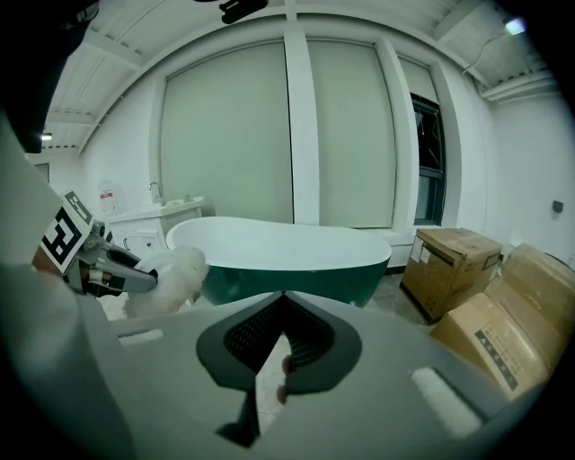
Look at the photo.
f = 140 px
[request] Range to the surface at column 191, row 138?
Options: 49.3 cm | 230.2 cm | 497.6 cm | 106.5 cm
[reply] 106.5 cm
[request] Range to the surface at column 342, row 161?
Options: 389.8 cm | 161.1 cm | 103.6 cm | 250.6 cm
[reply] 103.6 cm
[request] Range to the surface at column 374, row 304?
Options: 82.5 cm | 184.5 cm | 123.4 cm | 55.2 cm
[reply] 82.5 cm
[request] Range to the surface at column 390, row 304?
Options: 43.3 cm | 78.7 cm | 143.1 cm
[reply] 78.7 cm
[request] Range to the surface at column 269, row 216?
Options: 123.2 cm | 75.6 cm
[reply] 123.2 cm
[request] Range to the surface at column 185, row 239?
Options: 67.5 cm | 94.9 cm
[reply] 67.5 cm
